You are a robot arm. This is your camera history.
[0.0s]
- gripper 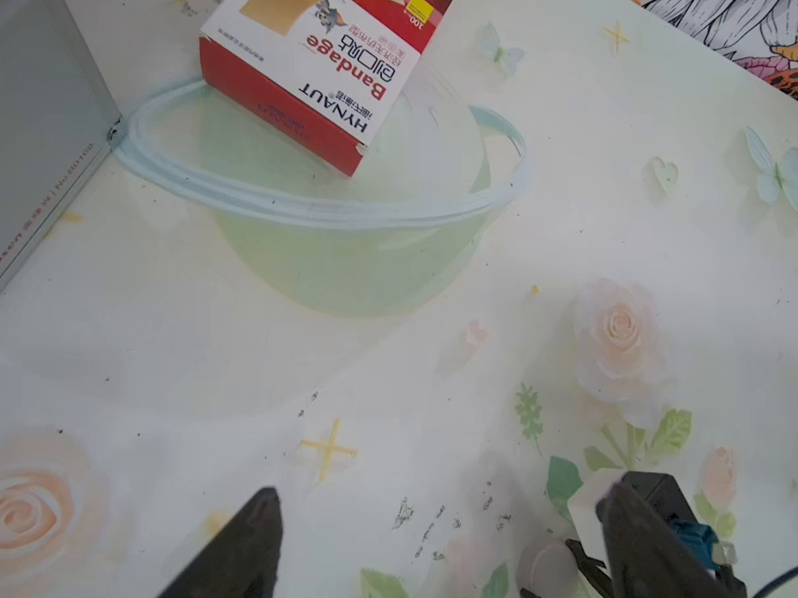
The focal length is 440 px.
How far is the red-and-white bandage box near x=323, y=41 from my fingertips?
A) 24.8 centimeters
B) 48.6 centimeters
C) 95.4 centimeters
A) 24.8 centimeters
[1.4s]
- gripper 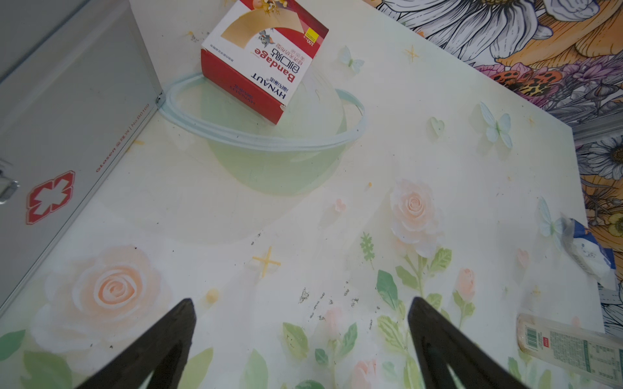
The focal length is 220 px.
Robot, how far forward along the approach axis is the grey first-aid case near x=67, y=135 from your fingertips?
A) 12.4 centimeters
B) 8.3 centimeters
B) 8.3 centimeters
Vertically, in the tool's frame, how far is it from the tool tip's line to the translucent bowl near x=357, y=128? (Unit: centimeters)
Up by 1.3 centimeters
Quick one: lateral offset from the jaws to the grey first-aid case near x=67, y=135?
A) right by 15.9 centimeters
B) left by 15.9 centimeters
B) left by 15.9 centimeters
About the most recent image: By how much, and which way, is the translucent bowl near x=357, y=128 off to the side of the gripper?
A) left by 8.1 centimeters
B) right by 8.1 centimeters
B) right by 8.1 centimeters
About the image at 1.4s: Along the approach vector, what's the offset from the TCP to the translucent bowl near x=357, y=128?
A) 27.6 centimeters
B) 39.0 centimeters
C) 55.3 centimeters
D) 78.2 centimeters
A) 27.6 centimeters
